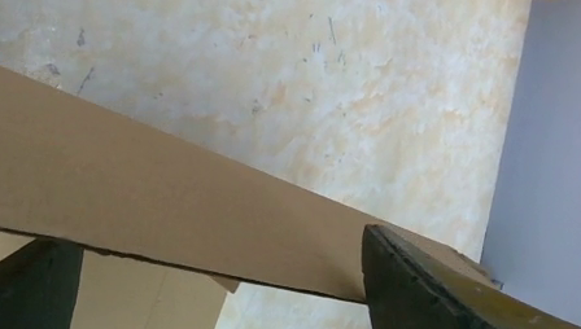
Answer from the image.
estimated 3D distance, the surface at <527, 53> to the surface at <435, 169>: 225 millimetres
the surface at <1, 5> observed depth: 282 millimetres
range to the surface at <527, 53>: 759 millimetres
depth reading for the surface at <287, 118>: 464 millimetres
lens-to-surface at <446, 135> distance: 661 millimetres
far object the surface at <435, 169> vs the surface at <42, 259>: The surface at <435, 169>
